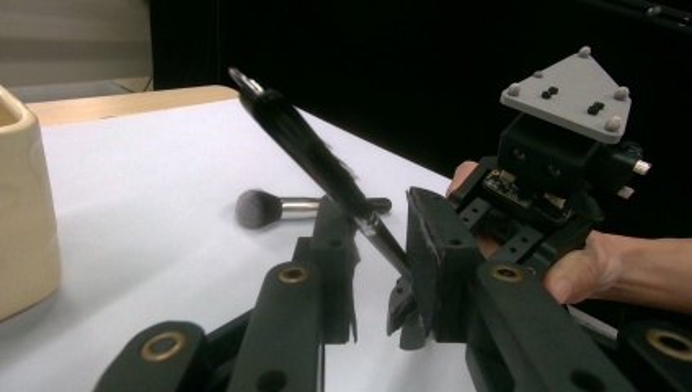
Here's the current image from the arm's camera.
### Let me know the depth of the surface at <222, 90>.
61.7 centimetres.

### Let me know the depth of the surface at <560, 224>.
18.0 centimetres.

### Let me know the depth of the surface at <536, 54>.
78.4 centimetres.

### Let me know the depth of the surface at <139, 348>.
5.4 centimetres.

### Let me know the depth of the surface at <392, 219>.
38.0 centimetres.

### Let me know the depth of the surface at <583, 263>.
18.0 centimetres.

